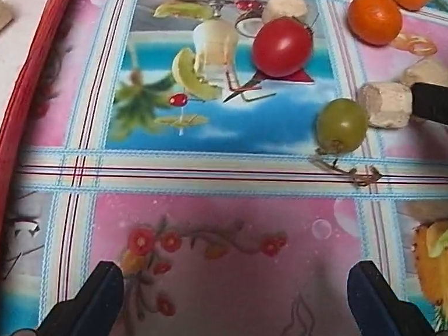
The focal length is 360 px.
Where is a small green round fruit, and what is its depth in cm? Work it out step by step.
Pixel: (344, 120)
Endpoints: (342, 98), (342, 153)
Apparent size = 153 - 98 = 55 px
Physical size: about 2.6 cm
Depth = focal length * physical size / apparent size = 360 * 2.6 / 55 = 17.0 cm
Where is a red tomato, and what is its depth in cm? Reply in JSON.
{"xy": [283, 46], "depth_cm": 17.0}
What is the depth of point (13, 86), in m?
0.169
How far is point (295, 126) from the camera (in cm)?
17.8
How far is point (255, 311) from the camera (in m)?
0.137
